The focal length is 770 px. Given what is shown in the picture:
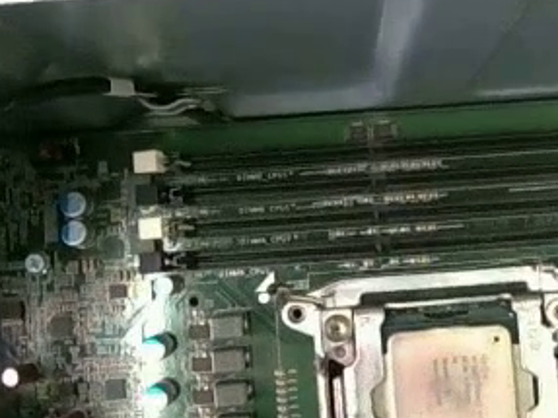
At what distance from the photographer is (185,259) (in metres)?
0.24

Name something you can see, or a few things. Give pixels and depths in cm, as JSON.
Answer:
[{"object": "cpu cover", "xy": [446, 296], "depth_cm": 24.0}, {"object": "case wall", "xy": [308, 20], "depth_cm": 16.4}]

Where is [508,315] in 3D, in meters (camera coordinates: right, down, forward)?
(0.072, 0.033, 0.236)

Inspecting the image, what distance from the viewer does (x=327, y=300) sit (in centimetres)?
24.3

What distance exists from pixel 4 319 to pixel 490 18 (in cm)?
17.9

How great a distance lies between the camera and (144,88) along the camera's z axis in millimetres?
219

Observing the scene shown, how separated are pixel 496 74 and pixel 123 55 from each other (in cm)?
10.1

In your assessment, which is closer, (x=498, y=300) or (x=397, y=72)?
(x=397, y=72)

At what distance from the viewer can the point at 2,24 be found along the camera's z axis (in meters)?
0.16

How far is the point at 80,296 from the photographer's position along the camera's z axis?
25.2 cm

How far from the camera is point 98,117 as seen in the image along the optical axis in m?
0.24

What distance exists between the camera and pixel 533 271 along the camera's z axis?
0.782 feet

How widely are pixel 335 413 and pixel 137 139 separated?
0.11 meters

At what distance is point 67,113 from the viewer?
0.23m

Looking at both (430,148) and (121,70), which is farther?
(430,148)

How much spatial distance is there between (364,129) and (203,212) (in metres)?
0.06

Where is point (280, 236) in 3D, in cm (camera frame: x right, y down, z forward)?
(0.1, 0.8, 24.7)
